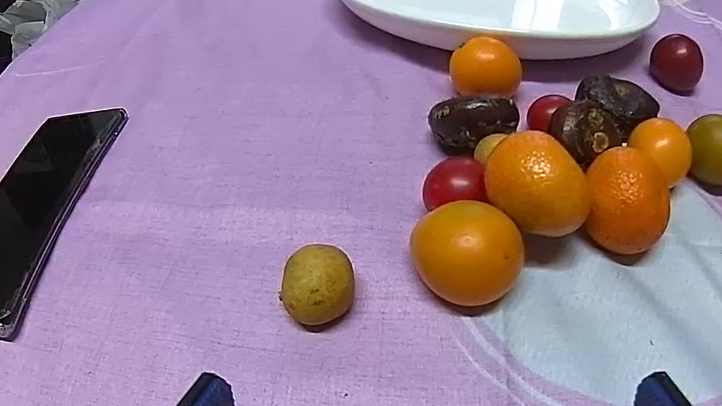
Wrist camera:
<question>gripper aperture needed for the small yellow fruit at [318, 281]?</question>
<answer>My estimate is 0.026 m.</answer>
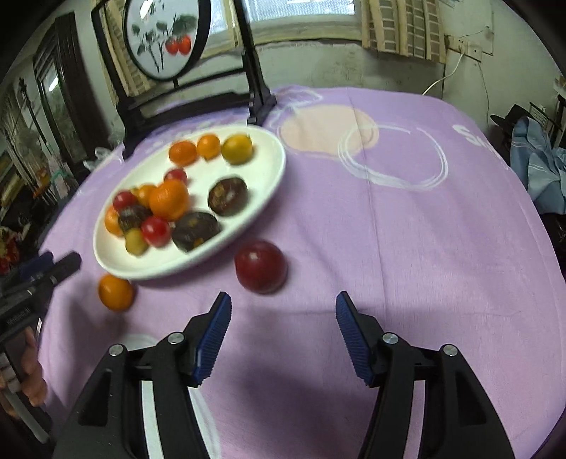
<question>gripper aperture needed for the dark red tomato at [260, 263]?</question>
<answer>My estimate is 0.036 m.</answer>
